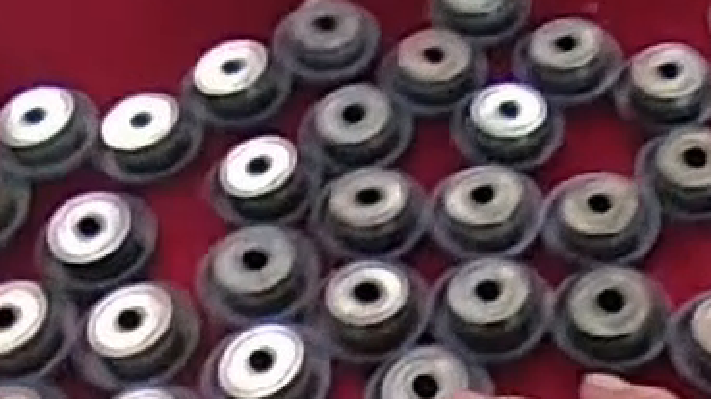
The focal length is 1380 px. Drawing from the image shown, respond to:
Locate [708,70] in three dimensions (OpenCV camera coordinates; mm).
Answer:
(112, -41, 432)

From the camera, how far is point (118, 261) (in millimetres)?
414

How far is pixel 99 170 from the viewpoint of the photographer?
17.28 inches

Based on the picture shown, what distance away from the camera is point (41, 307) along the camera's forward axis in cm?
40.1

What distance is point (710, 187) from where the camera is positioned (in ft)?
1.332

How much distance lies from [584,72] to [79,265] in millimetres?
167

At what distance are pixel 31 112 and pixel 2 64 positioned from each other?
40 millimetres

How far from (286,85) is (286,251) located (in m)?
0.072

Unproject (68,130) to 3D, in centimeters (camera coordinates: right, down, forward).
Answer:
(-9.0, -2.2, 44.4)

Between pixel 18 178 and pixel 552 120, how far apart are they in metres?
0.165

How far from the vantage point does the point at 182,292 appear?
1.312ft

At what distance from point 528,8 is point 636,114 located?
5.7cm

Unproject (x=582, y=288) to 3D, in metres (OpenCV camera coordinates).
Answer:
(0.064, 0.025, 0.386)

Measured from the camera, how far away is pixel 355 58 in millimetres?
457

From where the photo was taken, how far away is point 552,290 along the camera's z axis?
15.35 inches

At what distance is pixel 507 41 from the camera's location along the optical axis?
17.95 inches

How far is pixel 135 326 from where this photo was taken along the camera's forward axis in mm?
393
